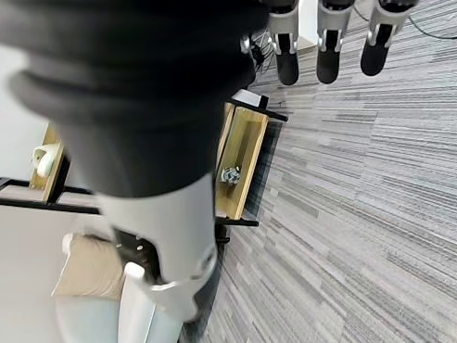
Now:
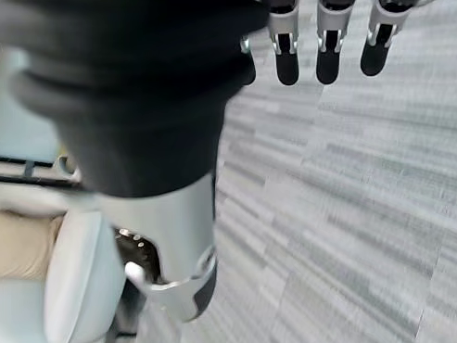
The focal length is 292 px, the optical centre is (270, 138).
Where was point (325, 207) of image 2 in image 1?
[385, 243]
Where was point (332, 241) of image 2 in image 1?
[394, 281]
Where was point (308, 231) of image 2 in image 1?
[367, 268]
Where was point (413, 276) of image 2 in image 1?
out of view
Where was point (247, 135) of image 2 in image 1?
[299, 167]
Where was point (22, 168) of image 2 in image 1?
hidden
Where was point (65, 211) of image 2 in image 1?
hidden
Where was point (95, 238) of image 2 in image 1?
hidden
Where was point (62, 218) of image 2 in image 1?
hidden
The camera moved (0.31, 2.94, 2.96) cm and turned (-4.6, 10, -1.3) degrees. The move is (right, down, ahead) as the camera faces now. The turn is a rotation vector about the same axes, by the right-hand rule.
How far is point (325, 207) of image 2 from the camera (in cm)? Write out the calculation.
Match in image 1: (385, 243)
Lens distortion: small
With the camera's turn undone = (385, 243) rotated by (4.6, -10, 1.3) degrees = (325, 215)
Shift in y = 215 - 207 = 8 px, too small to triangulate
Depth ≈ 81.1 cm
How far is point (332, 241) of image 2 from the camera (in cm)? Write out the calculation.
Match in image 1: (394, 281)
Lens distortion: small
With the camera's turn undone = (394, 281) rotated by (4.6, -10, 1.3) degrees = (332, 248)
Shift in y = 248 - 241 = 7 px, too small to triangulate
Depth ≈ 77.0 cm
